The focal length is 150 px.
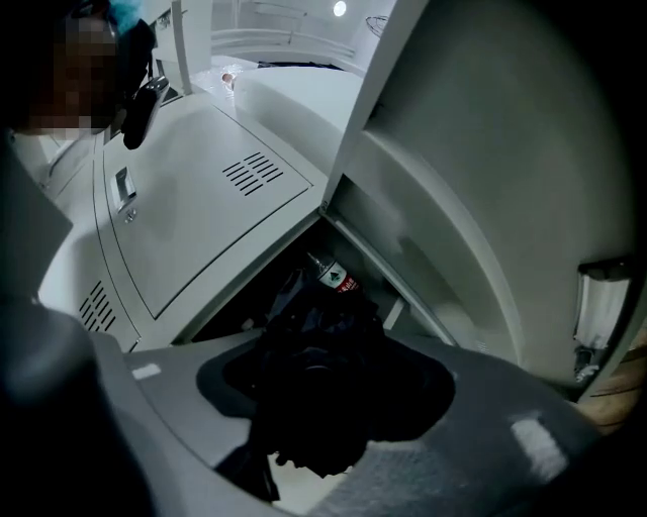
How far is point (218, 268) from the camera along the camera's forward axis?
138 mm

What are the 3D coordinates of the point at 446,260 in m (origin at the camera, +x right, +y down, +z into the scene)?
(0.092, 0.004, 0.098)

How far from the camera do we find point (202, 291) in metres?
0.126

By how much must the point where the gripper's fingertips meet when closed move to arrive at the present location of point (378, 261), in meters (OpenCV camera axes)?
(0.079, -0.044, 0.091)

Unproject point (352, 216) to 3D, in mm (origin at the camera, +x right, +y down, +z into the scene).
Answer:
(34, -46, 179)

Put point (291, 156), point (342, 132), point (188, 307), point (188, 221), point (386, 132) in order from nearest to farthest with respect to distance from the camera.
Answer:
point (386, 132)
point (188, 307)
point (188, 221)
point (342, 132)
point (291, 156)

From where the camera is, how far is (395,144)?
0.068m

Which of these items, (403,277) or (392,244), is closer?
(392,244)

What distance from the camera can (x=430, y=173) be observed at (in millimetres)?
68

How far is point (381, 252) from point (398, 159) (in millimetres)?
133

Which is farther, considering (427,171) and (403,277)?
(403,277)

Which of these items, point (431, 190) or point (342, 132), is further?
point (342, 132)

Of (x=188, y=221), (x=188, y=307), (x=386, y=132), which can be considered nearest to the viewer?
(x=386, y=132)

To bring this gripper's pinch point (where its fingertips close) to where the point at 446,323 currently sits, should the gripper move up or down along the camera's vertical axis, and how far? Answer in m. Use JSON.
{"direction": "down", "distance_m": 0.058}

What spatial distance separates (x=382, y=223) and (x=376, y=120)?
0.326ft

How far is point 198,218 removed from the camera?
143mm

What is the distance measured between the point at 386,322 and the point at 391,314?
0.018 metres

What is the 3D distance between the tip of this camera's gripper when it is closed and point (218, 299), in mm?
109

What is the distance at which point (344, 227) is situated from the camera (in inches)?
7.73

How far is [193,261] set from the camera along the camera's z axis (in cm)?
13.1

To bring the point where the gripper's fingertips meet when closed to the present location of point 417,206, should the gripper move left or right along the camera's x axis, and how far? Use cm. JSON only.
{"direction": "right", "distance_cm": 6.6}

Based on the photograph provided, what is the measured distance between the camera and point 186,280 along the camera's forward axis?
0.124 m

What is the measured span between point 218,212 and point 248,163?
0.280 ft

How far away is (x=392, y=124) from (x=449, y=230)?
0.230 feet

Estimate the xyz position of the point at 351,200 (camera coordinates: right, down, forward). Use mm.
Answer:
(29, -58, 157)

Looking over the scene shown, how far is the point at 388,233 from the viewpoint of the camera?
0.154 metres

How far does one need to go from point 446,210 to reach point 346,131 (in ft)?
0.249
